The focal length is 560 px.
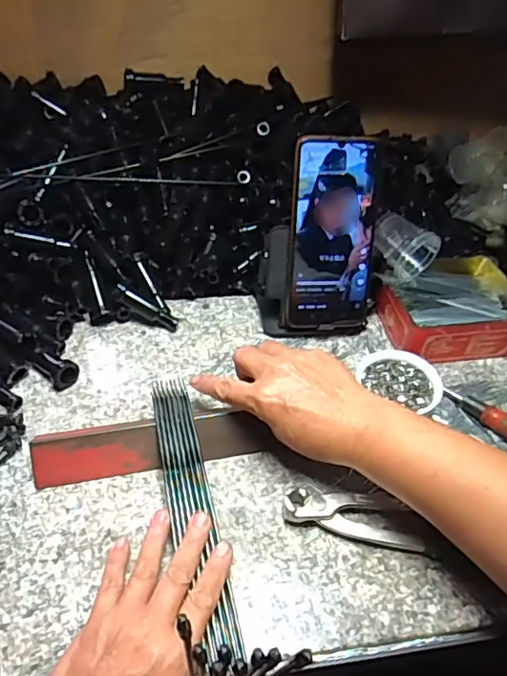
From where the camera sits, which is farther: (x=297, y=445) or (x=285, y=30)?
(x=285, y=30)

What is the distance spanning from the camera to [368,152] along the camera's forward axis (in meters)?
0.49

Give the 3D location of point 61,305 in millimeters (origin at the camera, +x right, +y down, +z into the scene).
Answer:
(-184, -30, 537)

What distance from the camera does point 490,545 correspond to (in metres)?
0.32

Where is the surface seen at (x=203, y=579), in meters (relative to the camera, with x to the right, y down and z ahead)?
(-0.032, 0.157, 0.353)

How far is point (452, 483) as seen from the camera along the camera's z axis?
340mm

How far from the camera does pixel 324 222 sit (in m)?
0.51

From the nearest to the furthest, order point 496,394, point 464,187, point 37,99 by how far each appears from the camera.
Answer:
1. point 496,394
2. point 37,99
3. point 464,187

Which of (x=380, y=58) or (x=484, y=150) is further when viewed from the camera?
(x=380, y=58)

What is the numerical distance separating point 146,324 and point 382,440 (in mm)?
275

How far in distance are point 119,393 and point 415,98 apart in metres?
0.66

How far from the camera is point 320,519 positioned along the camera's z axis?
0.40 meters

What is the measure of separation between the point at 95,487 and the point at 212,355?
6.64 inches

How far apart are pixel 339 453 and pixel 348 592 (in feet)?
0.31

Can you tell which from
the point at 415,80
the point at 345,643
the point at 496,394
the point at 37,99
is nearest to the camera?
the point at 345,643

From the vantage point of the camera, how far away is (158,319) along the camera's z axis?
0.55 meters

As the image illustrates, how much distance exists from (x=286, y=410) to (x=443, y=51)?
650 millimetres

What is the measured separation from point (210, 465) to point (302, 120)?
460 millimetres

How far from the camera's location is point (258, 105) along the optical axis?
2.241ft

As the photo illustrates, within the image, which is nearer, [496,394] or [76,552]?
[76,552]

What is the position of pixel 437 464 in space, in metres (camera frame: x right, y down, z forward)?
(0.116, 0.079, 0.348)

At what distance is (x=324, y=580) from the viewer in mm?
380

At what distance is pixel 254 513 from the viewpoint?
0.41 meters
